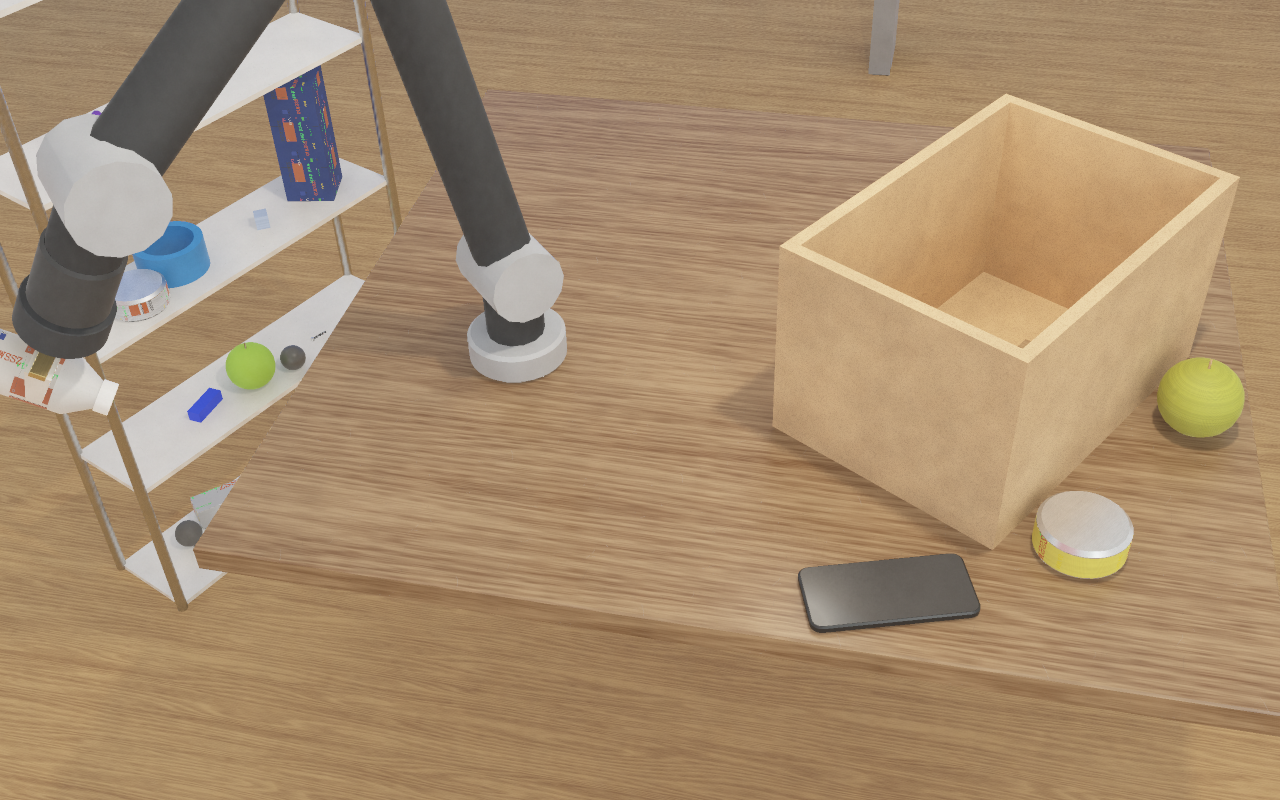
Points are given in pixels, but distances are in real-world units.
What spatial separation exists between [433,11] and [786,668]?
1177mm

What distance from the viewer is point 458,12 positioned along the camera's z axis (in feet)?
12.405

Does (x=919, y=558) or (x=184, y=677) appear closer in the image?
(x=919, y=558)

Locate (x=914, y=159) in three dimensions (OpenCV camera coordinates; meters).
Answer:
(0.273, -0.239, 1.387)

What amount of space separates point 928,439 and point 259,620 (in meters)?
1.259

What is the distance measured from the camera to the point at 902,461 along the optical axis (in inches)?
51.47

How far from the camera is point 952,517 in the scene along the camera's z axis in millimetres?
1297

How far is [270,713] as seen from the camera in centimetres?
201.2

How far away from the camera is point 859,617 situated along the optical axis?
121.4 centimetres

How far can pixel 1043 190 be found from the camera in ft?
4.905

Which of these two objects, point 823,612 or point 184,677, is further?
point 184,677

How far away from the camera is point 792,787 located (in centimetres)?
189.0

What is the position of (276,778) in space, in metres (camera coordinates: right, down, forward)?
(-0.502, 0.523, 1.927)

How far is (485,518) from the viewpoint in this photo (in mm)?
1333

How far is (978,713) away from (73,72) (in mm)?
2823

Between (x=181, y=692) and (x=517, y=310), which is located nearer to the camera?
(x=517, y=310)

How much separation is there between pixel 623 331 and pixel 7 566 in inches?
50.05

